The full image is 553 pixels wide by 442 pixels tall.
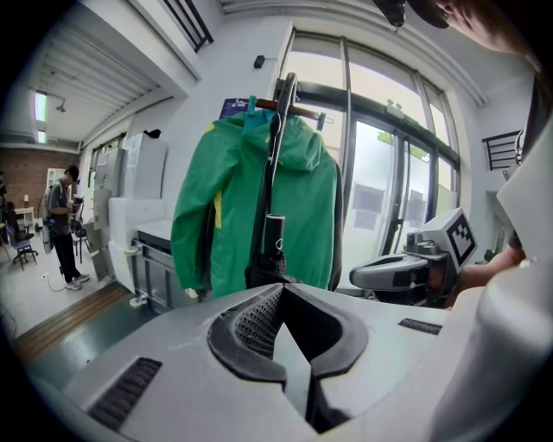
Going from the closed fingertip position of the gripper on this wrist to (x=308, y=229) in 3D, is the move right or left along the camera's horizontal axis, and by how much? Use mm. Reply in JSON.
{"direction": "right", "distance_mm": 82}

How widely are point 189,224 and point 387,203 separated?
1.988 metres

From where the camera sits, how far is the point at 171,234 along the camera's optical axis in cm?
30.2

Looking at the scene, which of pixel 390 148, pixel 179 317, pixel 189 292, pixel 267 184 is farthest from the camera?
pixel 390 148

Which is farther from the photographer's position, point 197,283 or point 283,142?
point 197,283

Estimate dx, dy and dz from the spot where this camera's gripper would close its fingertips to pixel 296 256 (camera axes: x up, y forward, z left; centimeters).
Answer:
(-6.1, 29.5, -4.8)

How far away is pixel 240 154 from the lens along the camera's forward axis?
1.160ft

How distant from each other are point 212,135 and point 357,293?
2260mm

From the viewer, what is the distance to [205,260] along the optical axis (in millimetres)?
402

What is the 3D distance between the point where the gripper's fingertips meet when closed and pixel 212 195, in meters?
0.298

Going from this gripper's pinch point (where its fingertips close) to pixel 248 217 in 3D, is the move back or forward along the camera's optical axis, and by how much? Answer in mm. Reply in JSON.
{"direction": "forward", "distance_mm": 269}

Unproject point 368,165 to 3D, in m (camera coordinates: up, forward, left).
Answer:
(0.688, 1.356, -1.101)

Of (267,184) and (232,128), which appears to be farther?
(232,128)

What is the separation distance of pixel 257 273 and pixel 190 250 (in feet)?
0.827

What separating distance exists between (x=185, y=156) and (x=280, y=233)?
60.05 inches

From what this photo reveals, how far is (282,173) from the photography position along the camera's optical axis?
0.375m

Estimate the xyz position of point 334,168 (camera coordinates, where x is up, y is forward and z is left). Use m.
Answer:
(0.184, 0.420, -0.195)

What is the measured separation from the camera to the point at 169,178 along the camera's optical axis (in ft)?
3.850

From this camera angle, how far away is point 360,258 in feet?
4.990

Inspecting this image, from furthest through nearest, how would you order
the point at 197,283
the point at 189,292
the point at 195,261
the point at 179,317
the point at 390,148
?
the point at 390,148
the point at 189,292
the point at 197,283
the point at 195,261
the point at 179,317

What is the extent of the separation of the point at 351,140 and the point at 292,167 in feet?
5.014

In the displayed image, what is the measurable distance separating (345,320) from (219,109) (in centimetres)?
171.2

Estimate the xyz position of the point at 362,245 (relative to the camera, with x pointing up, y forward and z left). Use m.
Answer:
(-0.318, 1.494, -1.066)

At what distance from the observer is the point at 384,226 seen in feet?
4.735

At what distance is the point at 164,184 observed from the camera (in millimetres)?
1186

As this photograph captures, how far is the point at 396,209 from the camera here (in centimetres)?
135.9
